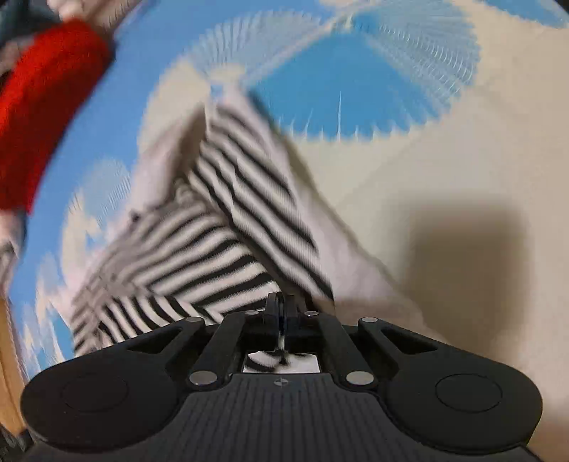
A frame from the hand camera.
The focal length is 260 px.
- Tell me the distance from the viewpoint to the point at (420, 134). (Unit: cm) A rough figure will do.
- 16 cm
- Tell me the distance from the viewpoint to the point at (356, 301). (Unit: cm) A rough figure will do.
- 16 cm
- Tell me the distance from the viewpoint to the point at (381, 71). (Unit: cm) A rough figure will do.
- 18 cm
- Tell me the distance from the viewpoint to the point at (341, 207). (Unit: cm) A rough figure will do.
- 18 cm
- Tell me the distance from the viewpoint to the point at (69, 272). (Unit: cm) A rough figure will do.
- 35 cm
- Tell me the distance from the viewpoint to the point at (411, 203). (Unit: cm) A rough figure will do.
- 16 cm
